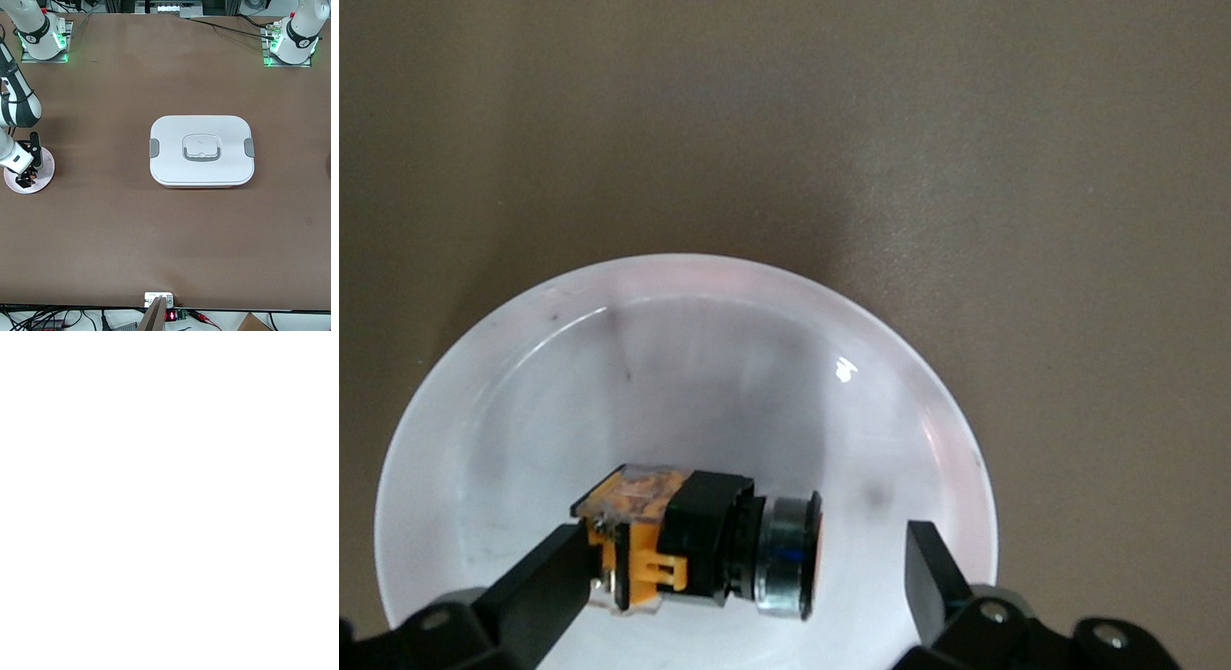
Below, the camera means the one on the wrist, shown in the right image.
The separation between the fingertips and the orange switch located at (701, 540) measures 2.3 centimeters.
